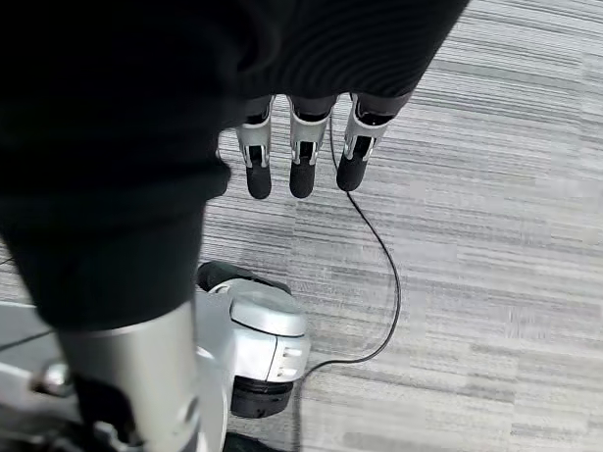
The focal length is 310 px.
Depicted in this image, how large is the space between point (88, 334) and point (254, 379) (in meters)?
0.26

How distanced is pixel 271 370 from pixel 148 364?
0.24 m

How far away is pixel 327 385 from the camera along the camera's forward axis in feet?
1.79

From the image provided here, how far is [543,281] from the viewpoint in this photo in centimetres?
59.2

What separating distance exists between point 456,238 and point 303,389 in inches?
15.60

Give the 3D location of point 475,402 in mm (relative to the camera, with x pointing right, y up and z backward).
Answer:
(309, -315, -554)

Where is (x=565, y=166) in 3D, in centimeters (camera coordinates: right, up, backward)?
(50.7, 11.4, -63.1)

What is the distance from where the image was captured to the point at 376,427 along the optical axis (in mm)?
539

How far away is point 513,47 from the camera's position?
670 millimetres

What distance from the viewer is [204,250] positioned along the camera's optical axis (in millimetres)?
569

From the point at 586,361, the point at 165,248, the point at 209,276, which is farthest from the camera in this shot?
the point at 586,361

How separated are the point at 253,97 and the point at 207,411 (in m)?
0.20

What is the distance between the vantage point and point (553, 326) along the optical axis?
581mm

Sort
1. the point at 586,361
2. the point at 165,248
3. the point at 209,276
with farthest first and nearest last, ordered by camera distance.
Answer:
the point at 586,361
the point at 209,276
the point at 165,248

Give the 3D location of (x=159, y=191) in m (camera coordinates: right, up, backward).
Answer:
(-0.032, 0.008, -0.069)

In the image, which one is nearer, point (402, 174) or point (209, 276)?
point (209, 276)

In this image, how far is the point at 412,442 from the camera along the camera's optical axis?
53.8 centimetres

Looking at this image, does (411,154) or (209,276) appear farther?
(411,154)

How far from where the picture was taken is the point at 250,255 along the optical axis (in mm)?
574

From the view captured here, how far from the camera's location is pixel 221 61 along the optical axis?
62 millimetres

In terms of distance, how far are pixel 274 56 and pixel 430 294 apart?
0.59 m

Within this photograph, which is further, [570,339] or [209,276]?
[570,339]

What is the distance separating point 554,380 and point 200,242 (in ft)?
2.38
